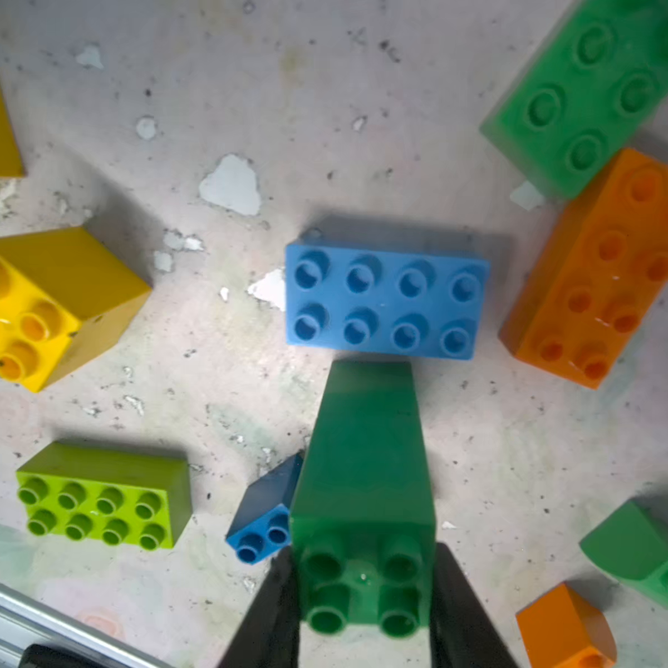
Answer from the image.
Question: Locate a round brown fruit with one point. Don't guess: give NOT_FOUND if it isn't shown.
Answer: NOT_FOUND

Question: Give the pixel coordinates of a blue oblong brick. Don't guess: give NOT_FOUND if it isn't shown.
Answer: (385, 306)

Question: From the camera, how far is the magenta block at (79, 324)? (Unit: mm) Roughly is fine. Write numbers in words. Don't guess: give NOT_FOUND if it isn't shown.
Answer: NOT_FOUND

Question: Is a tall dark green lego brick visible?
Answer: Yes.

